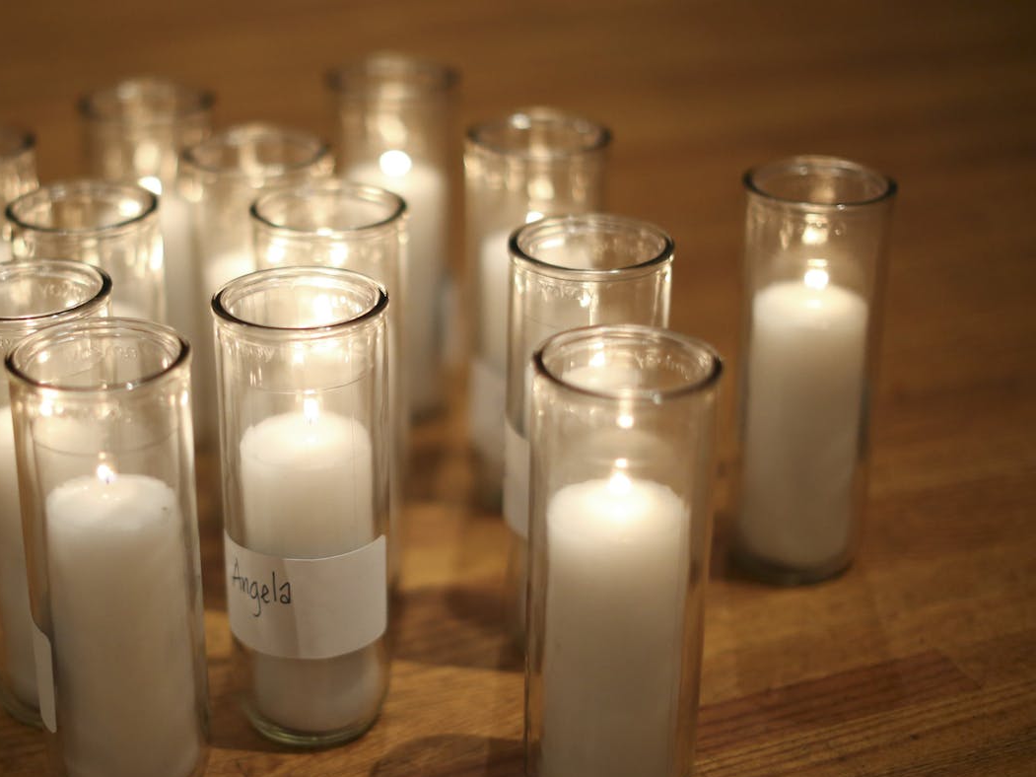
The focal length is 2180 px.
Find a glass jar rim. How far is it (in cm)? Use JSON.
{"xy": [630, 335], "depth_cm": 78.8}
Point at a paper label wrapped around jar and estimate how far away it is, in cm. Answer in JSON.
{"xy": [307, 600], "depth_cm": 82.7}
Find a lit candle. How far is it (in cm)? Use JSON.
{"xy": [612, 645], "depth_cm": 77.6}
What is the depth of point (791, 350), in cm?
91.9
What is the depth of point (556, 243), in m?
0.899
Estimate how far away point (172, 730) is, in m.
0.814
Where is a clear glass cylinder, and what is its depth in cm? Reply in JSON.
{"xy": [617, 572], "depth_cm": 76.6}
